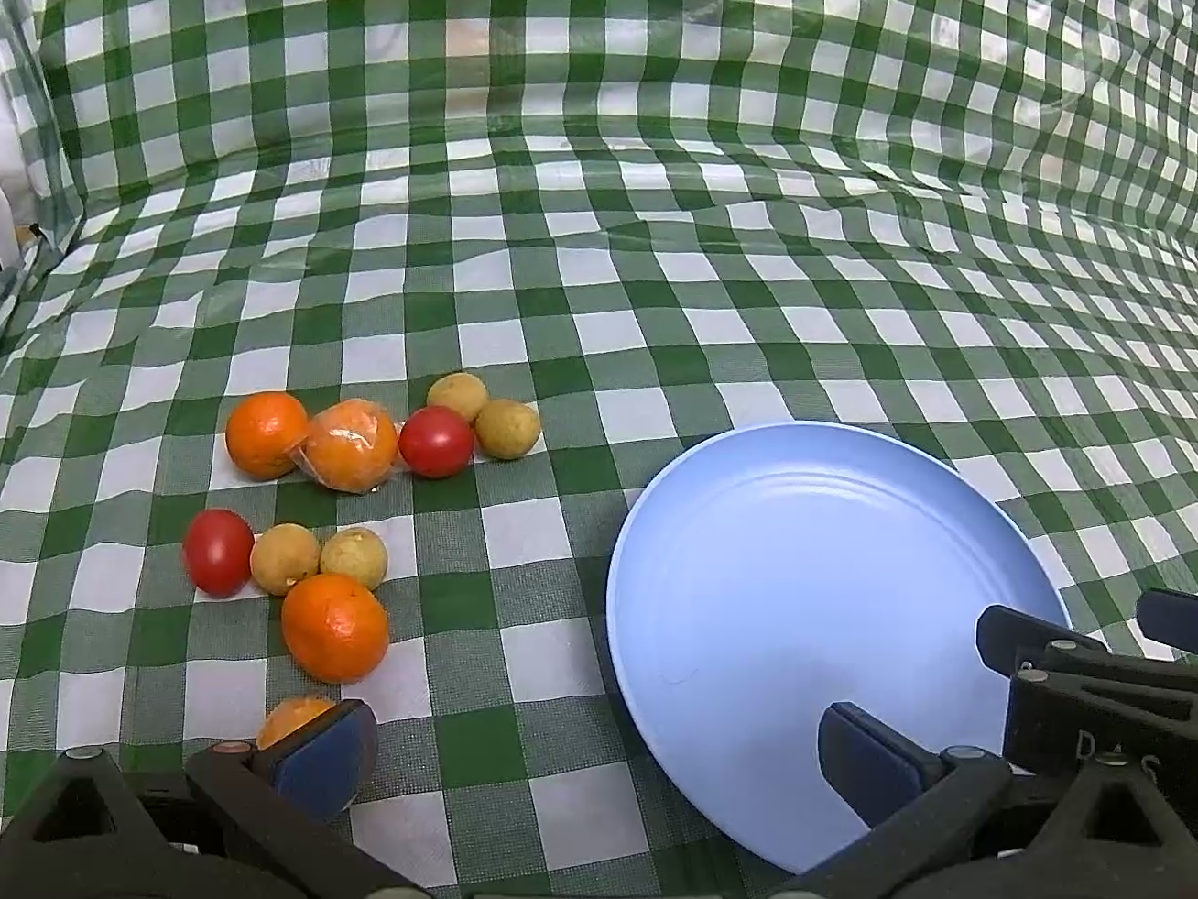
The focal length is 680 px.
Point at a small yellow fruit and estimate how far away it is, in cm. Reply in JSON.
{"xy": [288, 553], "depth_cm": 23.1}
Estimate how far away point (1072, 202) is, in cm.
57.6
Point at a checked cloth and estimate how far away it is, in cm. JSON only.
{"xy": [674, 185], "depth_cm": 43.9}
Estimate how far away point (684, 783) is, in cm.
20.2
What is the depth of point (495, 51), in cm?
41.7
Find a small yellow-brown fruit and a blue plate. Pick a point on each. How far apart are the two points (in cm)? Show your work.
Small yellow-brown fruit: pixel (506, 429), depth ≈ 28.5 cm
Blue plate: pixel (791, 570), depth ≈ 27.1 cm
Gap across the image ≈ 13.2 cm
Depth gap = 28.5 - 27.1 = 1.4 cm
Distance = sqrt(gap across the image^2 + depth gap^2) = sqrt(13.2^2 + 1.4^2) = 13.3 cm
